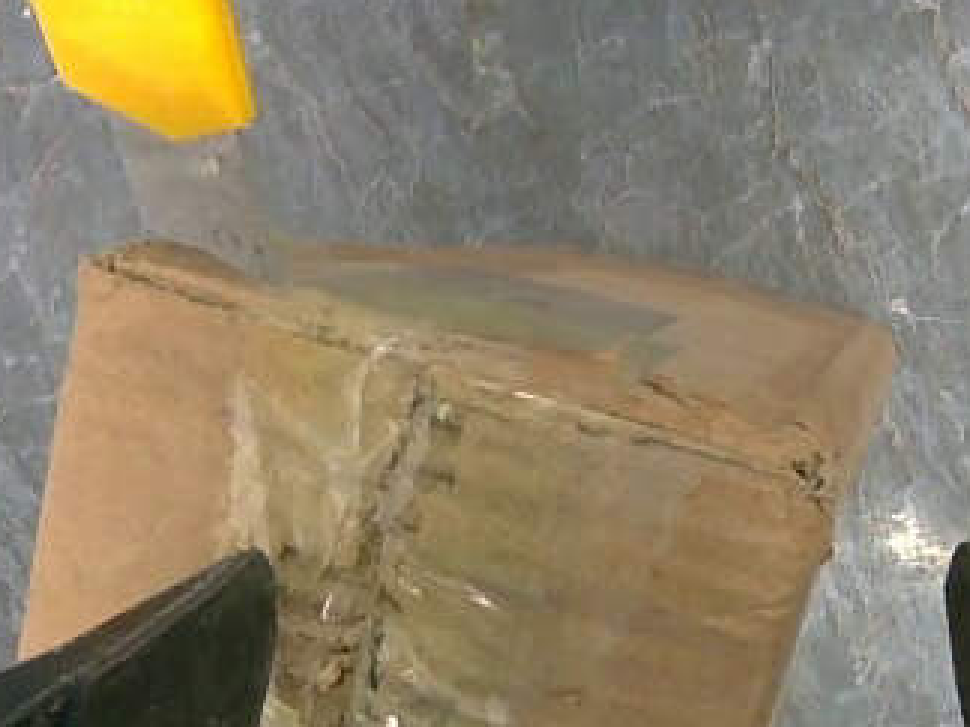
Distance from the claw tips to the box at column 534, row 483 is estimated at 1.8 centimeters.
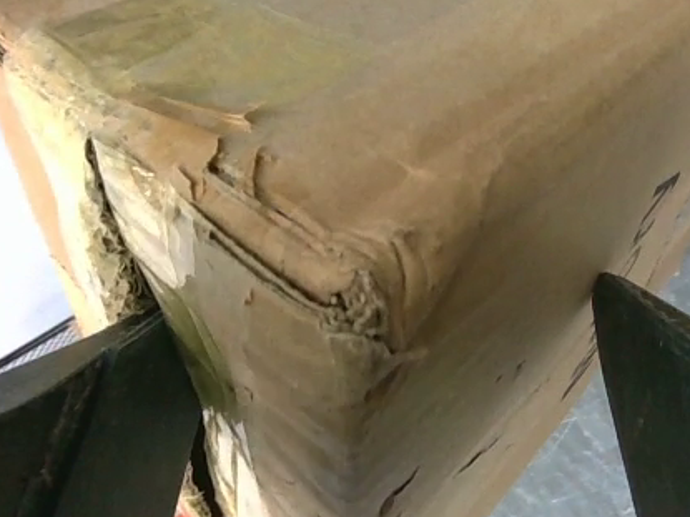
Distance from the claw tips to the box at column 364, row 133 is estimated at 6.8 centimeters.
